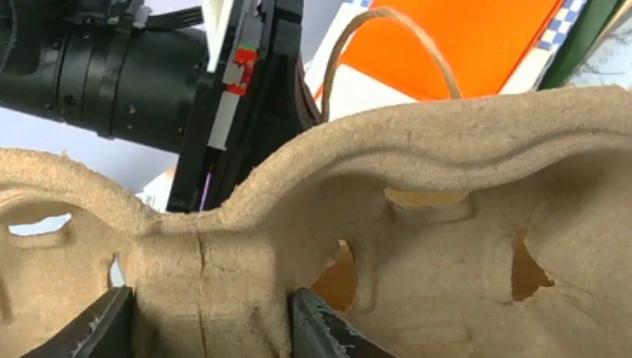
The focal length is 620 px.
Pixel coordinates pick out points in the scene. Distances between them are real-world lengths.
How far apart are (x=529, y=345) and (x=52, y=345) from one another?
0.12 meters

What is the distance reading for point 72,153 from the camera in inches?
31.99

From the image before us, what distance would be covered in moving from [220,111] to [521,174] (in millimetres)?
145

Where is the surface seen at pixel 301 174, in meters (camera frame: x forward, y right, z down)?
(0.123, -0.003, -0.001)

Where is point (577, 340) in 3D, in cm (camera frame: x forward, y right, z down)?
(15.3, 6.0, 3.8)

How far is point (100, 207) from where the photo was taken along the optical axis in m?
0.12

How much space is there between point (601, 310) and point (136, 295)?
104 millimetres

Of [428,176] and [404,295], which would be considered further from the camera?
[404,295]

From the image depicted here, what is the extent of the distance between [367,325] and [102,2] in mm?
177

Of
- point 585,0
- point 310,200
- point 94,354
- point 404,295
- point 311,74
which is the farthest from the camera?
point 311,74

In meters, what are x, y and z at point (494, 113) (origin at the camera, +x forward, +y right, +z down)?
(0.123, 0.033, -0.012)

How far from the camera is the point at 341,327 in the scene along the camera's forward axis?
0.11m

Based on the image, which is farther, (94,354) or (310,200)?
(310,200)

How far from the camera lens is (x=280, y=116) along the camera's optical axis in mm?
267

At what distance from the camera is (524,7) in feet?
2.24

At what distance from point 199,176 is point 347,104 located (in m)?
0.52

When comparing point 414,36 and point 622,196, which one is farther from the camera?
point 414,36

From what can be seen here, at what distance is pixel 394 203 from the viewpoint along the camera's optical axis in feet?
0.51

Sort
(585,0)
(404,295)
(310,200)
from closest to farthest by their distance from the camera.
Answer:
1. (310,200)
2. (404,295)
3. (585,0)

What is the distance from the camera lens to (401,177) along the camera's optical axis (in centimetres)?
12.8

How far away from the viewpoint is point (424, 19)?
745 millimetres

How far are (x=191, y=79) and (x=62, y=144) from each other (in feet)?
2.02

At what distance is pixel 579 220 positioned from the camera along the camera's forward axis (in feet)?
0.49
